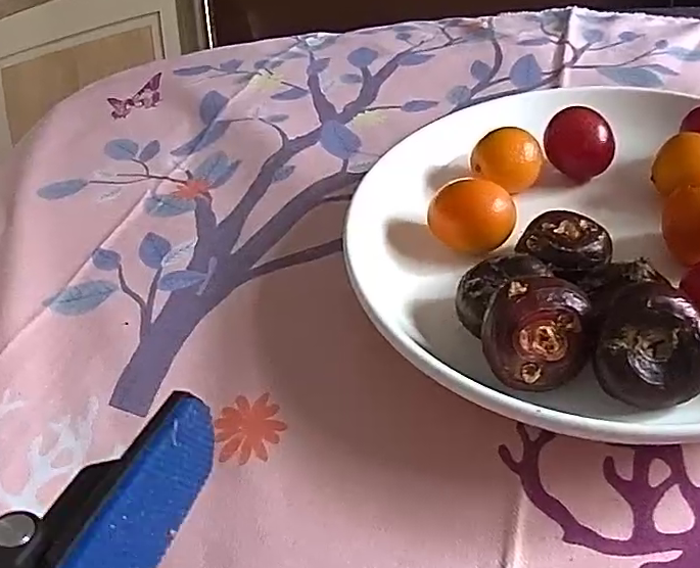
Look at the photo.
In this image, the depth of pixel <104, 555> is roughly 0.080 metres.
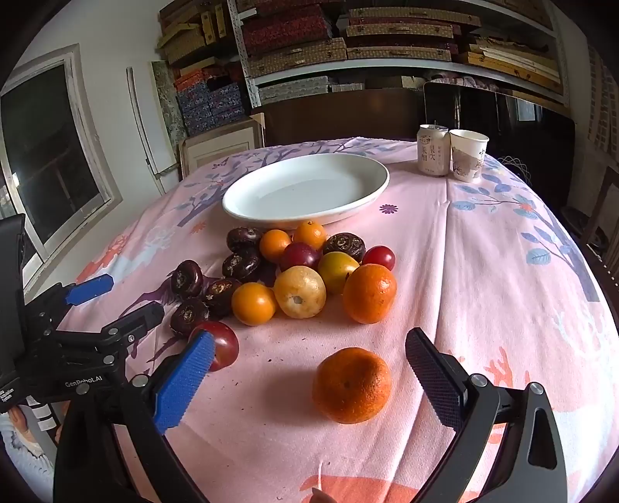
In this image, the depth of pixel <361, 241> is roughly 0.238 metres.
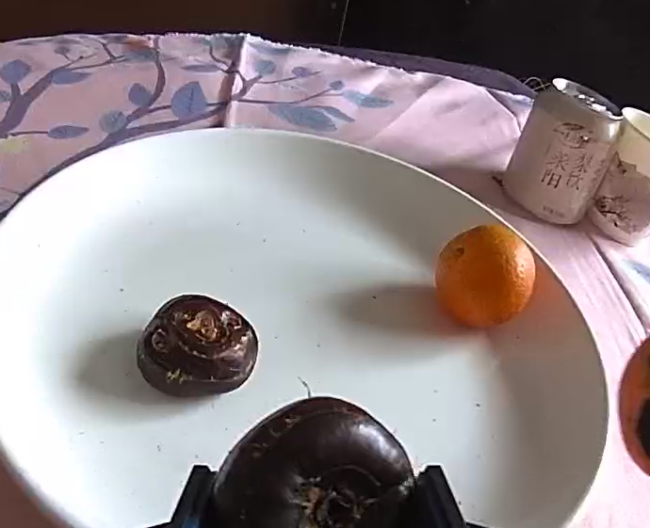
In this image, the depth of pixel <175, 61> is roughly 0.428 metres.
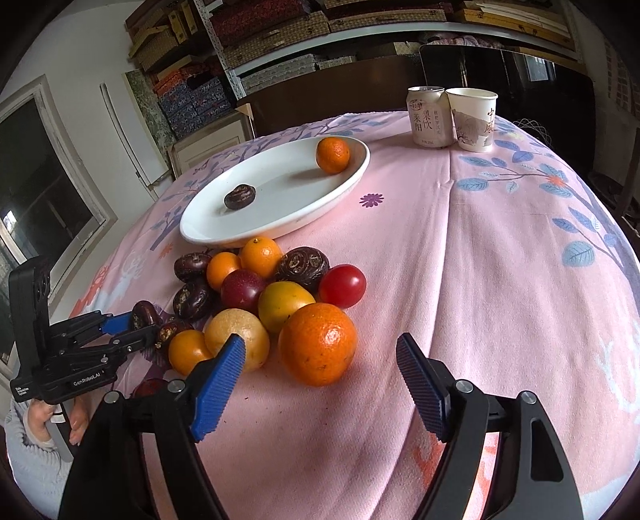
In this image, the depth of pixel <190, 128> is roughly 1.235 metres.
